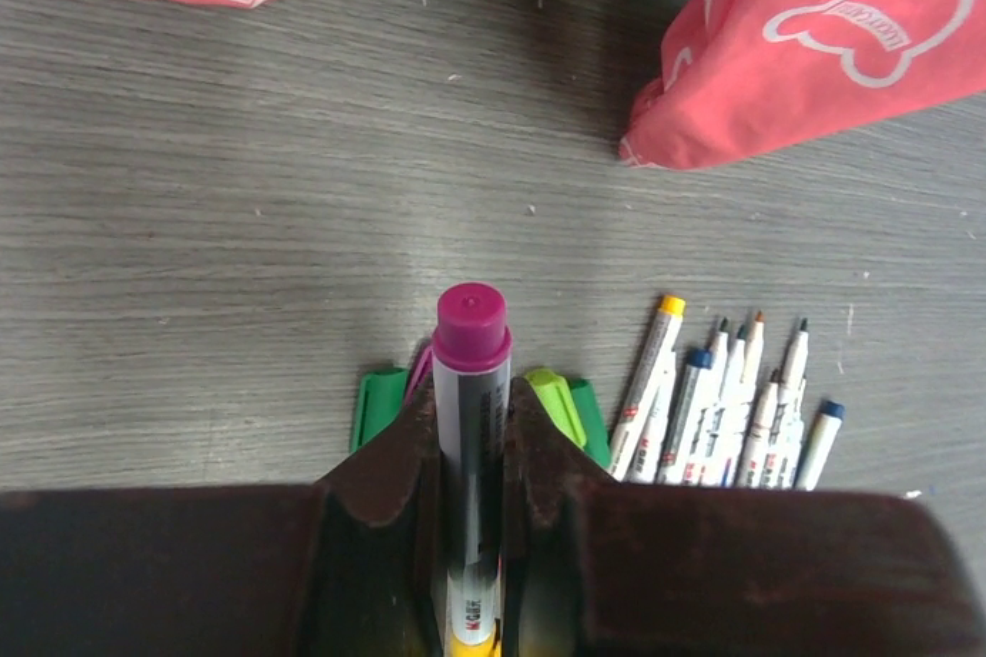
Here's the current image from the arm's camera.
To grasp the magenta cap, the gripper must open about 11 millimeters.
The magenta cap appears at a camera distance of 91 millimeters.
The z-distance from the camera to the white pen at [822, 435] is 321 millimeters.
